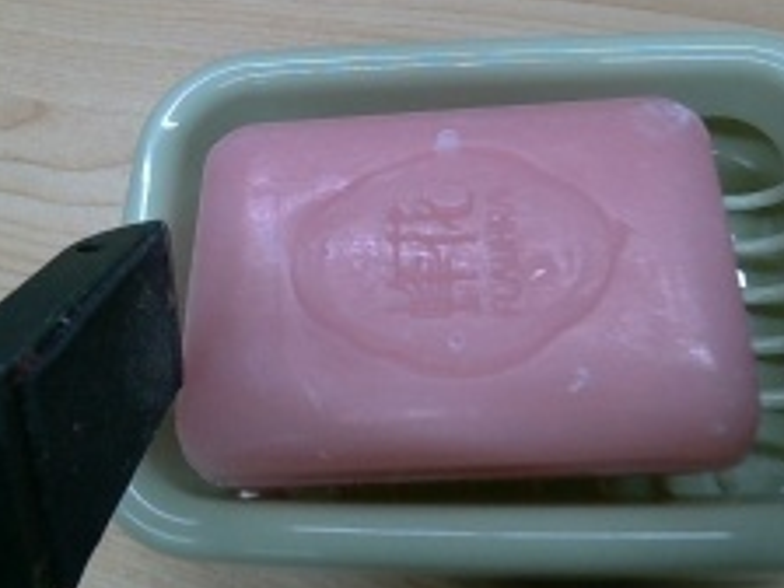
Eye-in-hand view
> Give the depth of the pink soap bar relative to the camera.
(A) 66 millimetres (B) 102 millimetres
B
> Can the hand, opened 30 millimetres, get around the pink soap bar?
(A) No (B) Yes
A
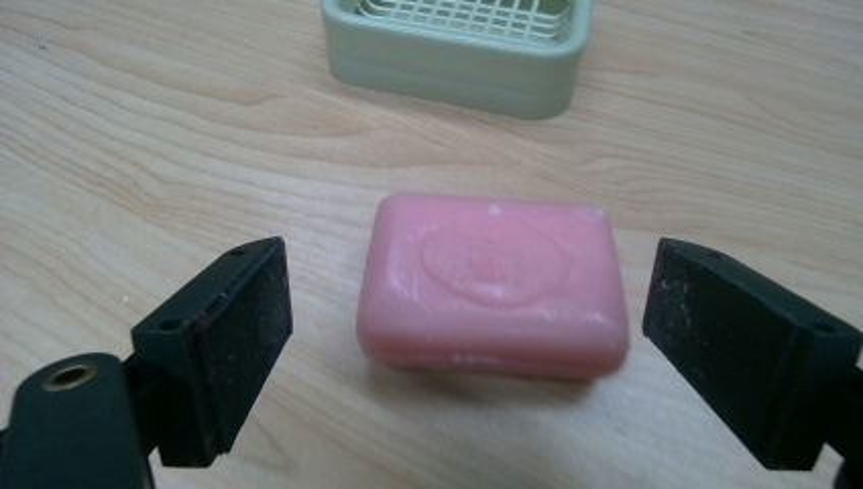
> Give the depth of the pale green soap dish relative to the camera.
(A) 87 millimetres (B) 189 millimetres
B
